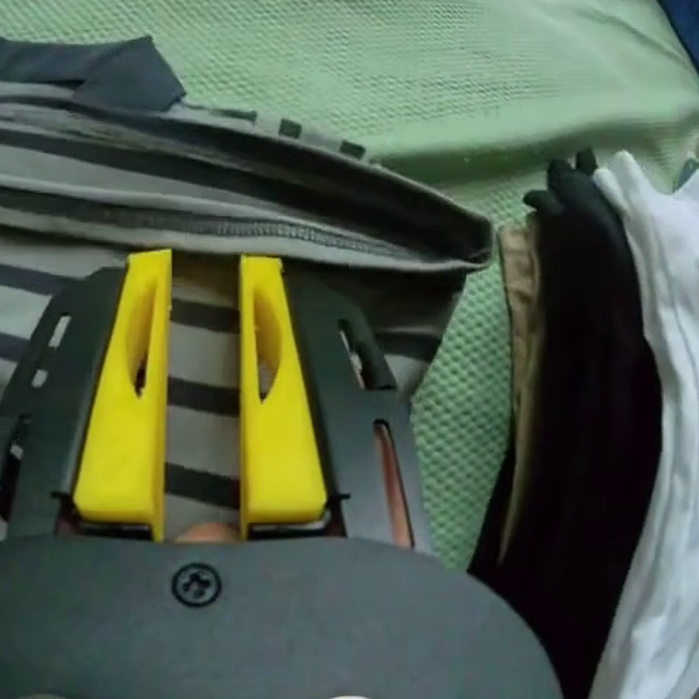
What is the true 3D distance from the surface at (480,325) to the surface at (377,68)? 0.17 m
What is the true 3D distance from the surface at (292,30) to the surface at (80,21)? 0.13 m
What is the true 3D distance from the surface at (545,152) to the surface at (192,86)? 0.23 m
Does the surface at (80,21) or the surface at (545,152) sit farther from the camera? The surface at (545,152) is deeper.
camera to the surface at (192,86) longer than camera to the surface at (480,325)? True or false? false
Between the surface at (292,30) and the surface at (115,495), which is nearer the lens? the surface at (115,495)
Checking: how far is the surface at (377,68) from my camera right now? 0.22 m, roughly.
